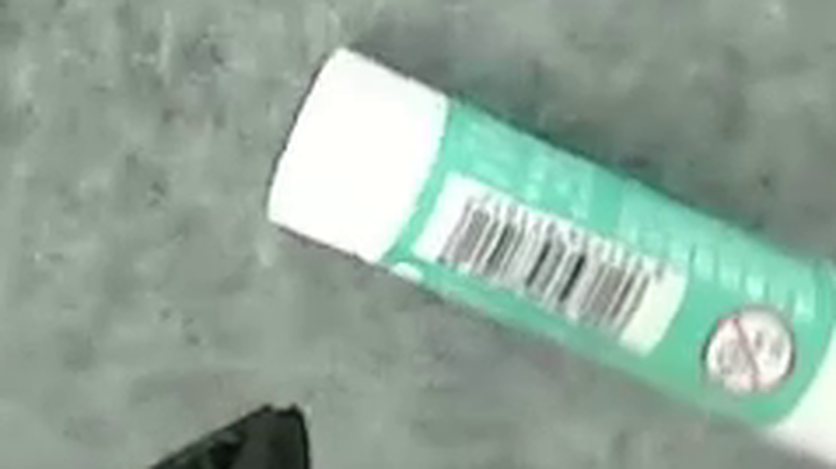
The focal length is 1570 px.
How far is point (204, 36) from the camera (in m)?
0.174
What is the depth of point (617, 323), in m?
0.167
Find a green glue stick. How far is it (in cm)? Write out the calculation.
Pixel: (397, 173)
Edges: (602, 362), (674, 199)
Apparent size = sqrt((674 - 602)^2 + (362 - 199)^2) = 178 px
Real size ≈ 1.9 cm
Distance from the camera = focal length * real size / apparent size = 1570 * 1.9 / 178 = 16.8 cm
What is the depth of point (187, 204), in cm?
17.8
